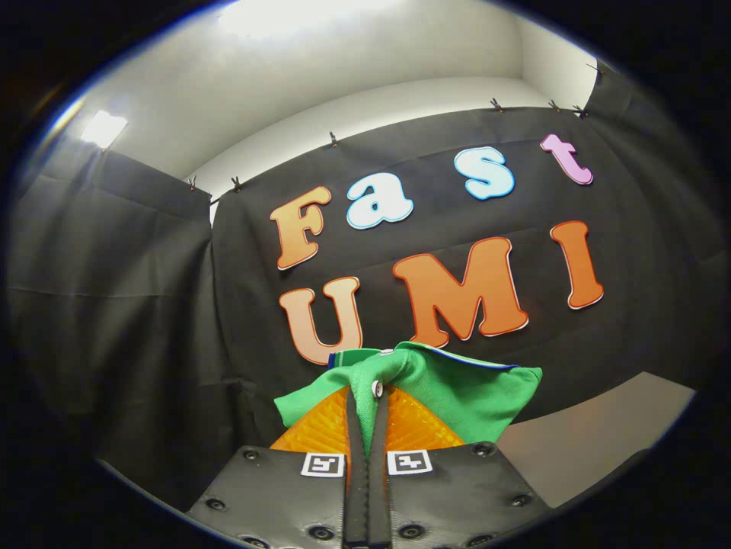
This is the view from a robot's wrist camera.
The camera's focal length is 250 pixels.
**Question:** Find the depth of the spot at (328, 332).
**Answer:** About 77.8 cm.

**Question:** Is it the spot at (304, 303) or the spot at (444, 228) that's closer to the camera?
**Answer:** The spot at (444, 228).

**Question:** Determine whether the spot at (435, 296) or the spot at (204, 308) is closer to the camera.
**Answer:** The spot at (435, 296).

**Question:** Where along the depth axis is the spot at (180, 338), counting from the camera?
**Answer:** About 63.5 cm.

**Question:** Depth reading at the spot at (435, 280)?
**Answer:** About 67.6 cm.

